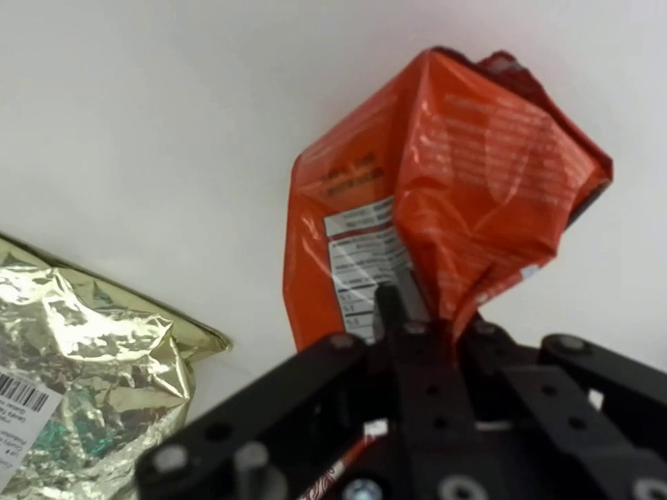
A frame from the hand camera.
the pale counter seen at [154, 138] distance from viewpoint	9.8 in.
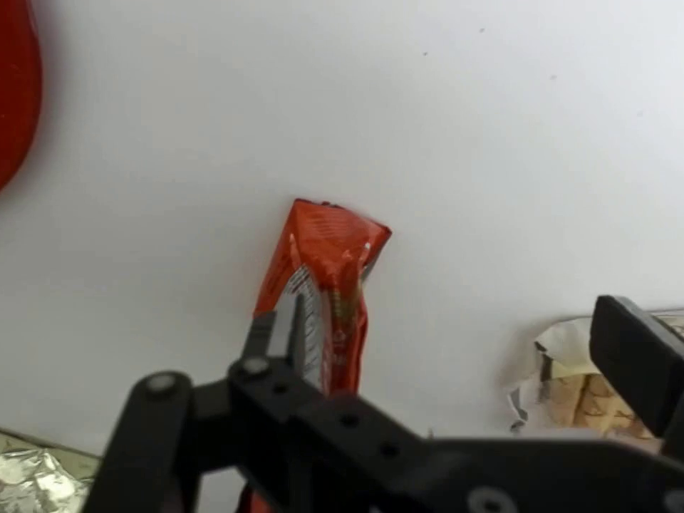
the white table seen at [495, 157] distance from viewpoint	13.1 in.
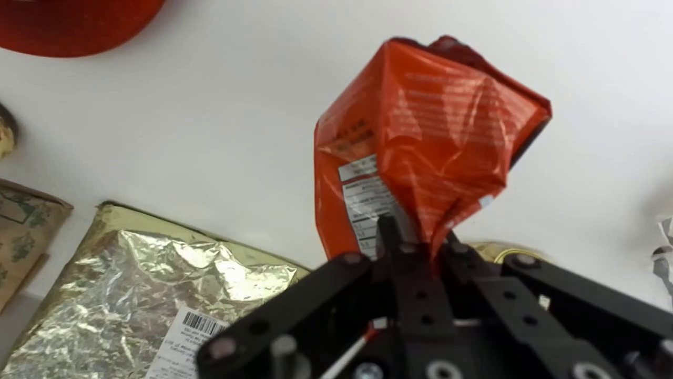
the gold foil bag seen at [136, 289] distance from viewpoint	15.9 in.
